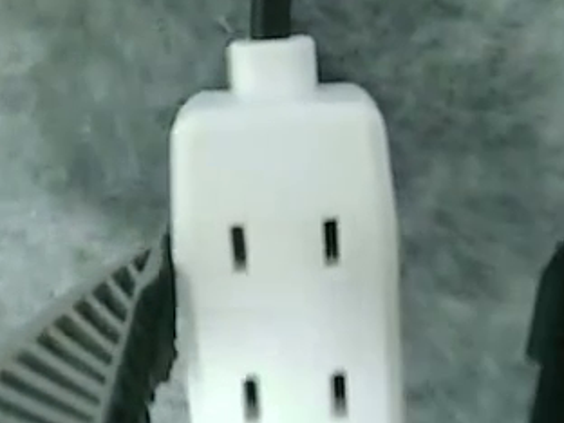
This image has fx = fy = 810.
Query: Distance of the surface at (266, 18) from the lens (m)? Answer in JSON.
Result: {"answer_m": 0.110}
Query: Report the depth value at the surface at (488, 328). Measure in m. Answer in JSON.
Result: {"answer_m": 0.134}
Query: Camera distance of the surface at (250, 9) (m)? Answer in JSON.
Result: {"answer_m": 0.112}
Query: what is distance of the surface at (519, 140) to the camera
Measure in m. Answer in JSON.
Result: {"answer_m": 0.121}
